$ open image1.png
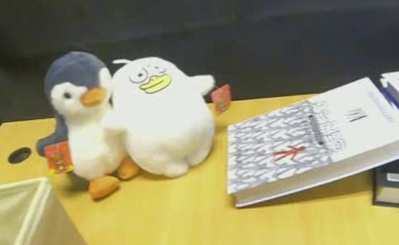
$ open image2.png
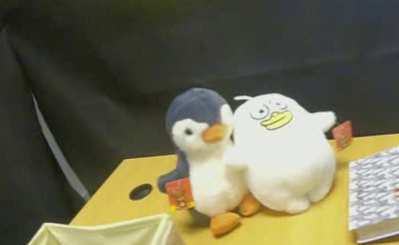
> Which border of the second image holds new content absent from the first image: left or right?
left
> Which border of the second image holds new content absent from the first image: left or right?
left
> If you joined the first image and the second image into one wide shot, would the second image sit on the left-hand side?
yes
